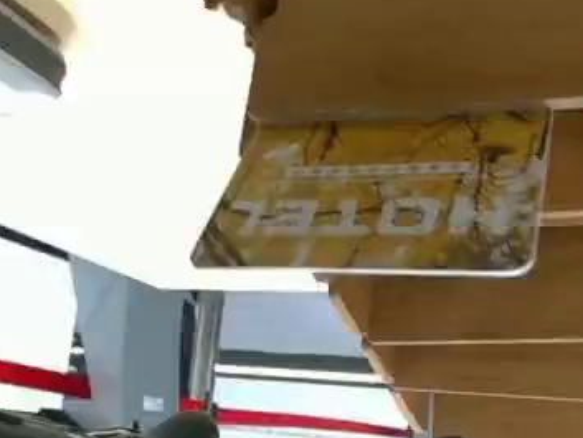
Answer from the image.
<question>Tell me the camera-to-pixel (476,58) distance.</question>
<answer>about 12 cm</answer>
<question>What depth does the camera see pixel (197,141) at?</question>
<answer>about 36 cm</answer>
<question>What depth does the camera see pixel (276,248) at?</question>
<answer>about 11 cm</answer>
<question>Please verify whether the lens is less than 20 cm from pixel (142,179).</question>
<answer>no</answer>
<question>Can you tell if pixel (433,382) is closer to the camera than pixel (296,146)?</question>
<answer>no</answer>
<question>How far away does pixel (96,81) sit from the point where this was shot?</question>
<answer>about 31 cm</answer>
